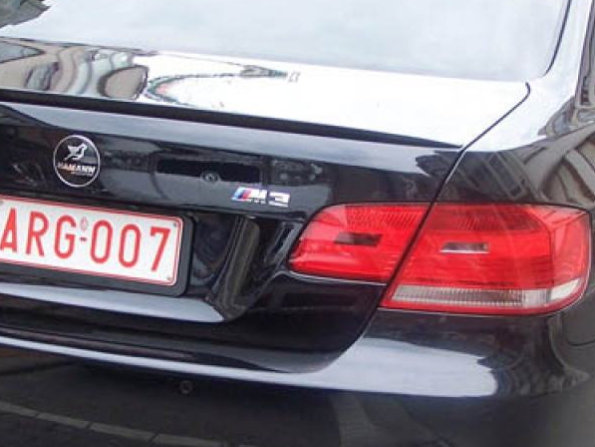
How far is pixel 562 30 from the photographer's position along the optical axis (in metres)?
3.77

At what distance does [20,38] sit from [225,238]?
0.90m

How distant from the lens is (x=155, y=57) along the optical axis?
3.64 m

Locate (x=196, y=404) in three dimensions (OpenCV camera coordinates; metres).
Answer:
(-0.18, 0.33, 3.22)

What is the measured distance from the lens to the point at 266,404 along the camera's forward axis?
3.18 meters

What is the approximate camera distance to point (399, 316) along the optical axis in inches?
125

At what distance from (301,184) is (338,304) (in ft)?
0.75

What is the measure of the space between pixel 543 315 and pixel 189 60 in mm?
928

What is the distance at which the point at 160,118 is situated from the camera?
10.8 feet

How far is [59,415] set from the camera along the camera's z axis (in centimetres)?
333

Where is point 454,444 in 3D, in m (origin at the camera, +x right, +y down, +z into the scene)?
(0.28, 0.40, 3.17)

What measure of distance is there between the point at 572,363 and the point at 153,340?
2.56 ft

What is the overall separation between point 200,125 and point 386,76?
486 mm

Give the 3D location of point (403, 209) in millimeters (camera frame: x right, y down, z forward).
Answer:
(190, -26, 3174)

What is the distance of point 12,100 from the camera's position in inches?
133

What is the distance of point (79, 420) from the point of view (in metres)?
3.31

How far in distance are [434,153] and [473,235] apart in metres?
0.17

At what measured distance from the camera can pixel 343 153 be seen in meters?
3.20
